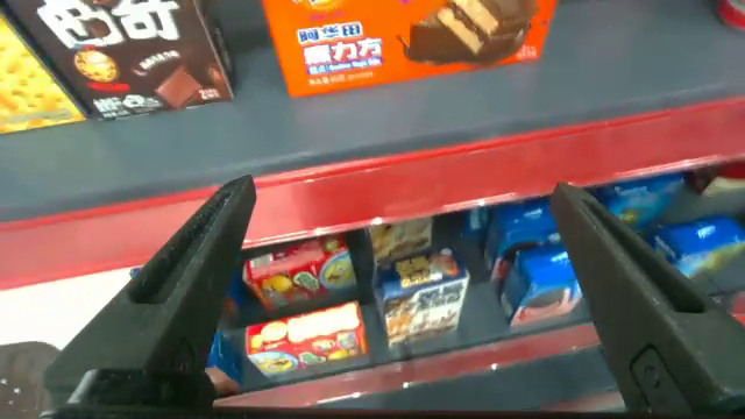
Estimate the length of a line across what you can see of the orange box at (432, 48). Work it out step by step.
Physical size: about 16.2 cm
Endpoints: (276, 48), (543, 48)
Size in pixels = 543 - 276 = 267 px
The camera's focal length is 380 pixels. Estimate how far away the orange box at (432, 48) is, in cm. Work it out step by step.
Depth = focal length * physical size / size in pixels = 380 * 16.2 / 267 = 23.1 cm
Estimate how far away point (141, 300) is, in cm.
7.9
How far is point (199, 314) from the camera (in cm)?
8.6
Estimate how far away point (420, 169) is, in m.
0.21
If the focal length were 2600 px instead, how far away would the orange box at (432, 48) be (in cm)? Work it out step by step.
Depth = focal length * physical size / size in pixels = 2600 * 16.2 / 267 = 157.8 cm
